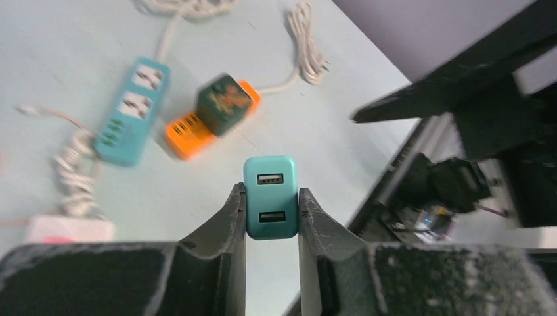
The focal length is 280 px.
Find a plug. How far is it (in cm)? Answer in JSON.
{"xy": [269, 198], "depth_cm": 13.5}
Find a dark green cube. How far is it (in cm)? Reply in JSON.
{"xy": [224, 101], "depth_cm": 36.8}
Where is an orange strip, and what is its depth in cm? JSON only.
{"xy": [191, 135], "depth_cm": 40.0}
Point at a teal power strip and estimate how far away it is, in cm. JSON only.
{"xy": [134, 108], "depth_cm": 38.4}
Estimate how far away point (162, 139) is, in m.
0.413
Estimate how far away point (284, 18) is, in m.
0.597
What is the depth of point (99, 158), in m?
0.370
